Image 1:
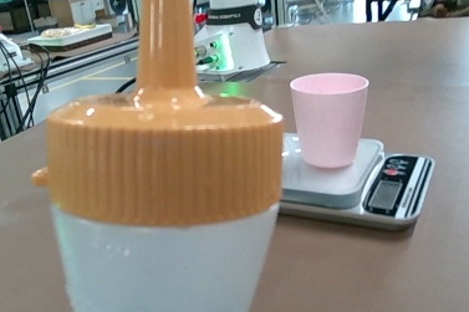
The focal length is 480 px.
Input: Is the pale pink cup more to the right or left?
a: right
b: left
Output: a
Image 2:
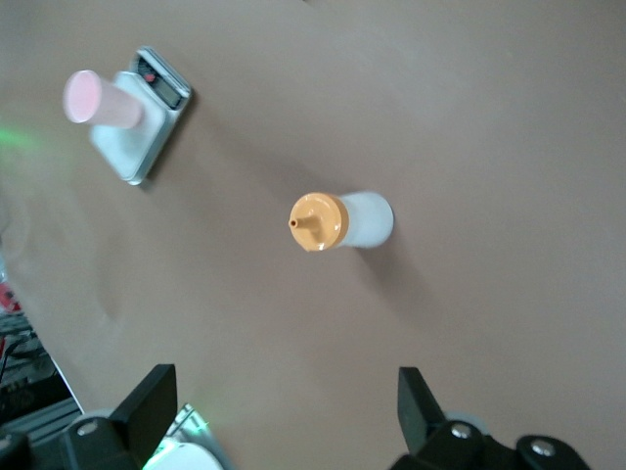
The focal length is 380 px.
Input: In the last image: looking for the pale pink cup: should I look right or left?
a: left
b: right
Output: a
